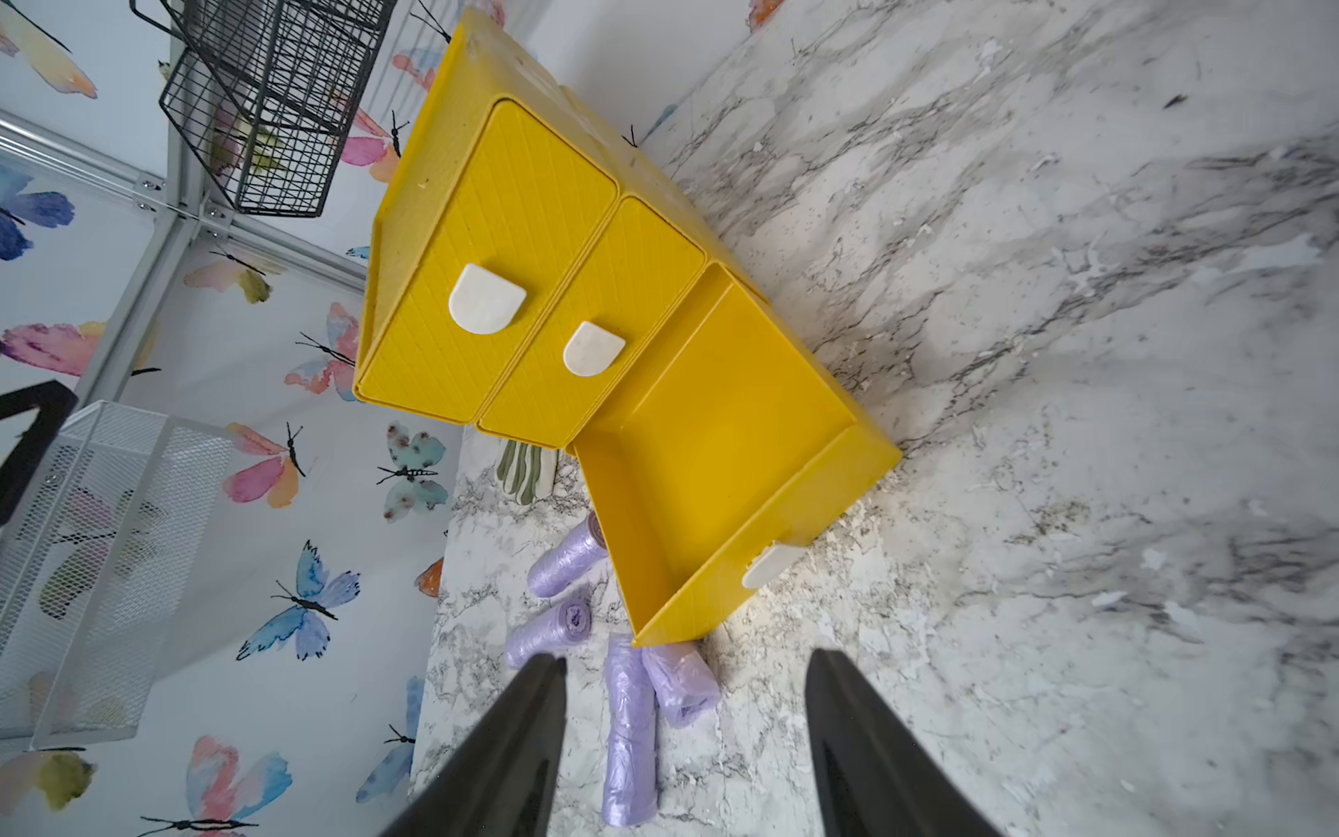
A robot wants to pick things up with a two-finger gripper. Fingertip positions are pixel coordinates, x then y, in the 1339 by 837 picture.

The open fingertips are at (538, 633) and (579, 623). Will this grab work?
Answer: No

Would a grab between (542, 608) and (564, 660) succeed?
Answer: Yes

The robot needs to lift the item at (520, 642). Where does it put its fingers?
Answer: [[552, 674], [557, 588]]

